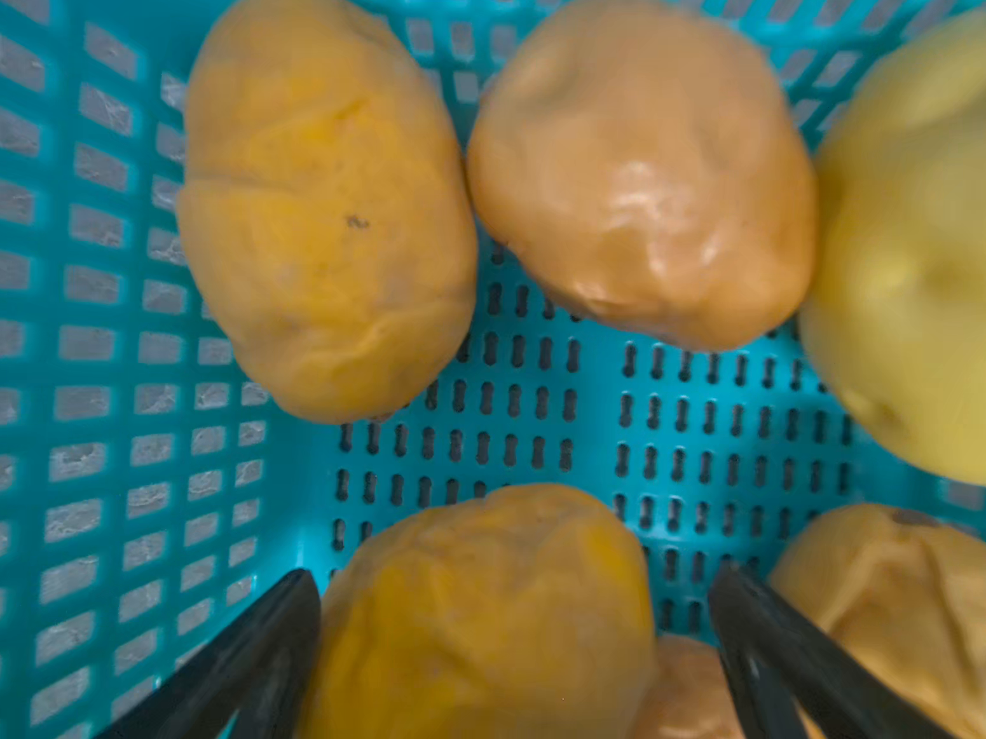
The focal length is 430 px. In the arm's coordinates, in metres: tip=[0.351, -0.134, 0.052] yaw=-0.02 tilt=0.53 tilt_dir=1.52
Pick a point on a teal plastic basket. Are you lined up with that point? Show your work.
Teal plastic basket: pixel (119, 491)
Spot straight below the gripper: (511, 602)
Offset right in the picture ≈ -0.085 m
Offset up in the picture ≈ 0.024 m
Picture right, in the arm's axes = (cos(yaw), sin(yaw)) = (cos(-0.02), sin(-0.02)) = (1.000, -0.020)
Picture up, in the arm's axes = (-sin(yaw), cos(yaw)) = (0.020, 1.000)
Move = offset right × picture right + offset up × picture up = -0.085 × (1.000, -0.020) + 0.024 × (0.020, 1.000) = (-0.085, 0.026) m
Goal = tip + move = (0.351, -0.134) + (-0.085, 0.026) = (0.266, -0.108) m
Length of the move = √((-0.085)² + 0.026²) = 0.089 m
Lined up (within 0.02 m)? 0.089 ≥ 0.02, so no
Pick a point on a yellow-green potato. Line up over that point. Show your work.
Yellow-green potato: pixel (962, 319)
Spot straight below the gripper: (511, 602)
Offset right in the picture ≈ 0.088 m
Offset up in the picture ≈ 0.057 m
Picture right, in the arm's axes = (cos(yaw), sin(yaw)) = (cos(-0.02), sin(-0.02)) = (1.000, -0.020)
Picture up, in the arm's axes = (-sin(yaw), cos(yaw)) = (0.020, 1.000)
Move = offset right × picture right + offset up × picture up = 0.088 × (1.000, -0.020) + 0.057 × (0.020, 1.000) = (0.089, 0.055) m
Goal = tip + move = (0.351, -0.134) + (0.089, 0.055) = (0.440, -0.079) m
Length of the move = √(0.089² + 0.055²) = 0.105 m
Lined up to begin with (within 0.02 m)? 0.105 ≥ 0.02, so no
